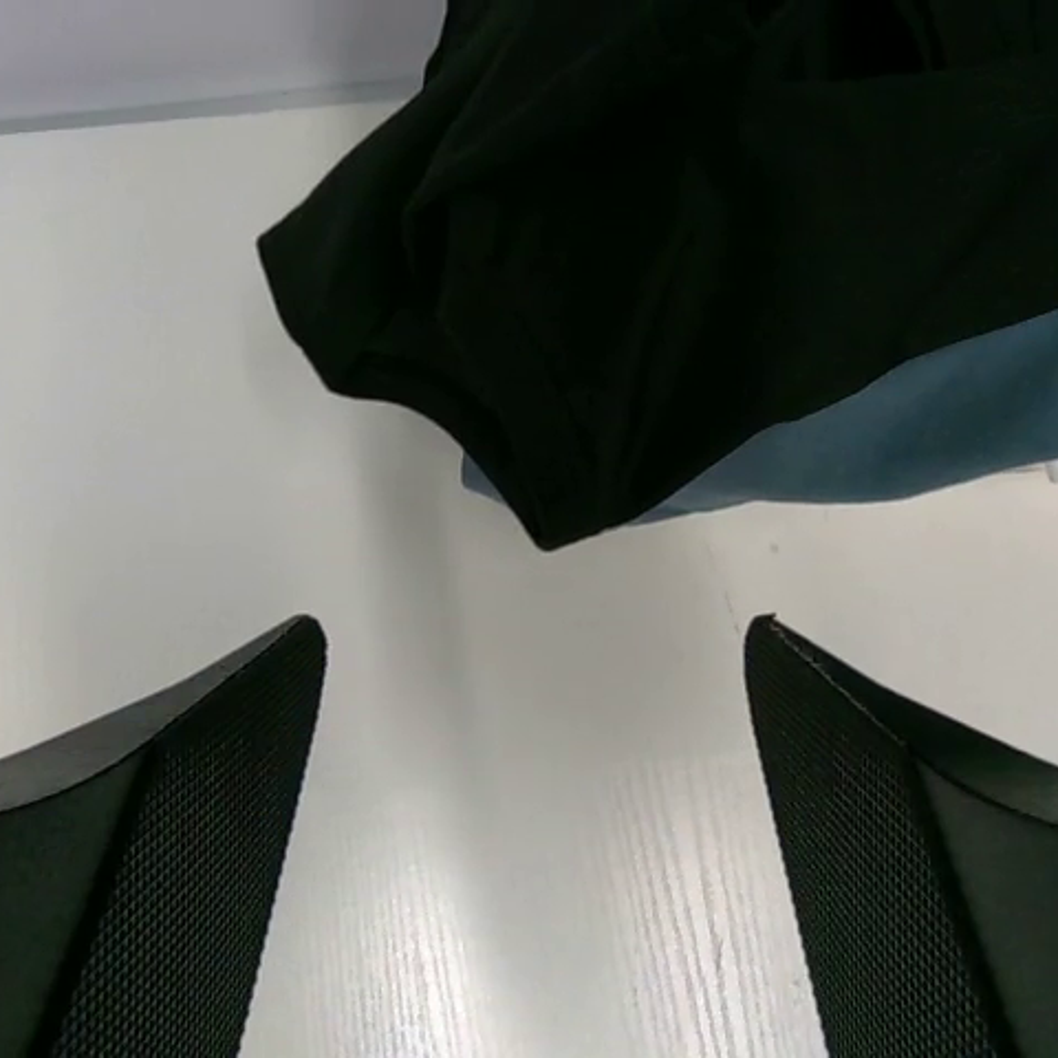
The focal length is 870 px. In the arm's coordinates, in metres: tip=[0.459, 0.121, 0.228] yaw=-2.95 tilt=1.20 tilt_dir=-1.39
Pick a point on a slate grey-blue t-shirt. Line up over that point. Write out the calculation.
Slate grey-blue t-shirt: at (975, 406)
Where the gripper would land: (525, 733)
Error right in the picture ≈ 0.097 m
Error up in the picture ≈ 0.054 m
Picture right, in the arm's axes = (cos(yaw), sin(yaw)) = (cos(-2.95), sin(-2.95)) = (-0.982, -0.190)
Picture up, in the arm's axes = (-sin(yaw), cos(yaw)) = (0.190, -0.982)
Move = error right × picture right + error up × picture up = 0.097 × (-0.982, -0.190) + 0.054 × (0.190, -0.982) = (-0.085, -0.071) m
Goal = tip + move = (0.459, 0.121) + (-0.085, -0.071) = (0.374, 0.050) m
Distance to move = √((-0.085)² + (-0.071)²) = 0.111 m
Lined up to begin with (within 0.02 m)? 0.111 ≥ 0.02, so no
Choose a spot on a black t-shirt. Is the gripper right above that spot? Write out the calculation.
Black t-shirt: at (666, 245)
Where the gripper would land: (525, 733)
Error right in the picture ≈ 0.030 m
Error up in the picture ≈ 0.092 m
Picture right, in the arm's axes = (cos(yaw), sin(yaw)) = (cos(-2.95), sin(-2.95)) = (-0.982, -0.190)
Picture up, in the arm's axes = (-sin(yaw), cos(yaw)) = (0.190, -0.982)
Move = error right × picture right + error up × picture up = 0.030 × (-0.982, -0.190) + 0.092 × (0.190, -0.982) = (-0.012, -0.096) m
Goal = tip + move = (0.459, 0.121) + (-0.012, -0.096) = (0.447, 0.025) m
Distance to move = √((-0.012)² + (-0.096)²) = 0.097 m
Lined up (within 0.02 m)? 0.097 ≥ 0.02, so no
